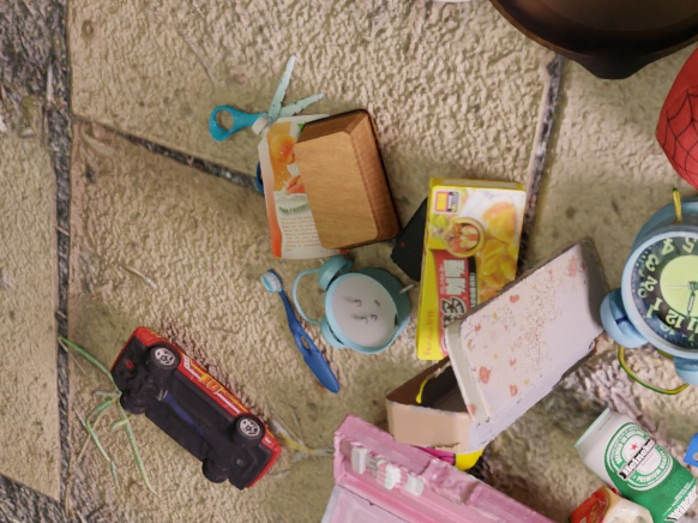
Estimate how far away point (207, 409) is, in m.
1.073
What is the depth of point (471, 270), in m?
0.882
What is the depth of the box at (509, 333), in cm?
81.4
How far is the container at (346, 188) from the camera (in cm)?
90.9
